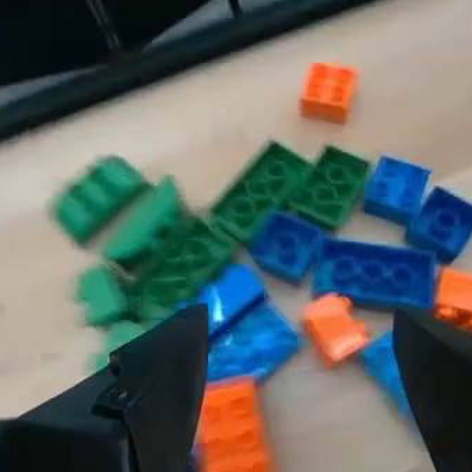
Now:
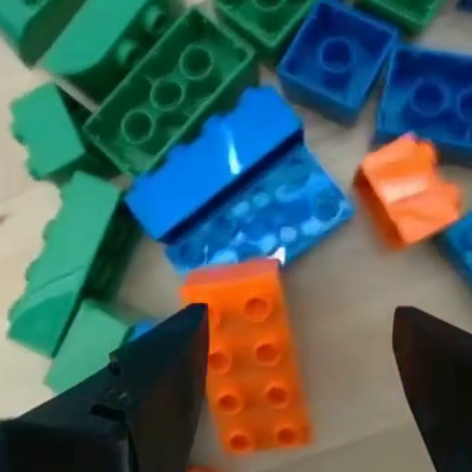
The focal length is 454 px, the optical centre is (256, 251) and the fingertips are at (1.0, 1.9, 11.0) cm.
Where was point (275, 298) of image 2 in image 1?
[249, 399]
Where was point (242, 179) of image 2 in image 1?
[228, 323]
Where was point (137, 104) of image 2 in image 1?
[156, 274]
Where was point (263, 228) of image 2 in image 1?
[243, 356]
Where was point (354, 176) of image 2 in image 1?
[302, 320]
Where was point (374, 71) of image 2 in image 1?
[310, 253]
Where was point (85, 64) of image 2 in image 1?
[124, 250]
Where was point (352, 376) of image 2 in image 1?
[307, 464]
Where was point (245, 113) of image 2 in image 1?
[227, 280]
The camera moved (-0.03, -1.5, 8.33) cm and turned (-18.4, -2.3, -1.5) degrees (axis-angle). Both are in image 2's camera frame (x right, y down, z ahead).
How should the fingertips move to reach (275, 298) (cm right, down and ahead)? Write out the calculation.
Same point in image 1: (249, 399)
Lens distortion: small
Without the rotation = (249, 399) rotated by (18.4, 2.3, 1.5) degrees = (265, 248)
Disparity in y = 248 − 298 = -50 px
Pixels from centre = 248 − 251 = -3 px
Depth = (focal length × move down − pixels from centre × move ahead) / disparity = (454 × (-1.5) − (-3) × 8.33) / (-50) = (-681 − (-24.99)) / (-50) = -656.01 / (-50) = 13.1 cm
Right of the camera = (x − centre x) × depth / focal length = (275 − 256) × 13.1 / 454 = 0.5 cm
Down from the camera = (y − centre y) × depth / focal length = (298 − 251) × 13.1 / 454 = 1.4 cm
Offset = (right, down, depth) − fingertips = (0.5, 1.4, 13.1) − (1.0, 1.9, 11.0) = (-0.5, -0.5, 2.1) cm
If I closed now, would that point be between the fingertips? no
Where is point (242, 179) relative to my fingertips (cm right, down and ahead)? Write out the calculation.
Same point in image 1: (228, 323)
Lens distortion: small
Without the rotation = (228, 323) rotated by (18.4, 2.3, 1.5) degrees = (246, 175)
Disparity in x = 246 − 242 = 4 px, too small to triangulate
Depth ≈ 15.5 cm
Right of the camera = (x − centre x) × depth / focal length = (242 − 256) × 15.5 / 454 = -0.5 cm
Down from the camera = (y − centre y) × depth / focal length = (179 − 251) × 15.5 / 454 = -2.5 cm
Offset = (right, down, depth) − fingertips = (-0.5, -2.5, 15.5) − (1.0, 1.9, 11.0) = (-1.5, -4.4, 4.5) cm
If I closed now, would that point be between the fingertips? no
